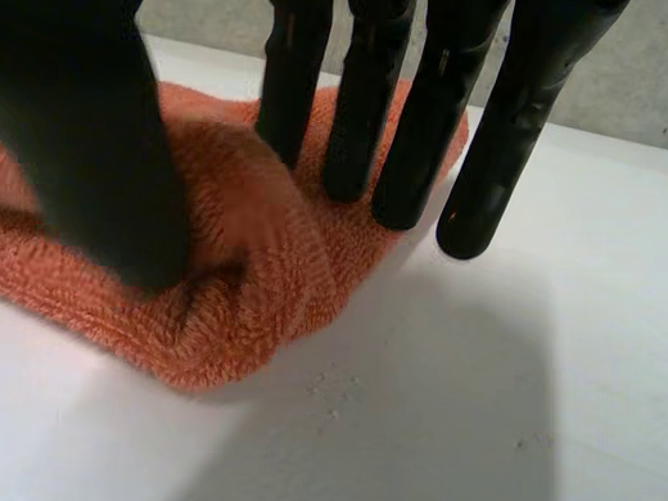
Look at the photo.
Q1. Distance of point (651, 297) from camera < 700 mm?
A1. Yes

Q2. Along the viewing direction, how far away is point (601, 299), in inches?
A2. 12.1

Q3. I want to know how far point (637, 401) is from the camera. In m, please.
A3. 0.240

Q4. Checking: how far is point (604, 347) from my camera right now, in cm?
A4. 27.0

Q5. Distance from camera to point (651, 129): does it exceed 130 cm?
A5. No

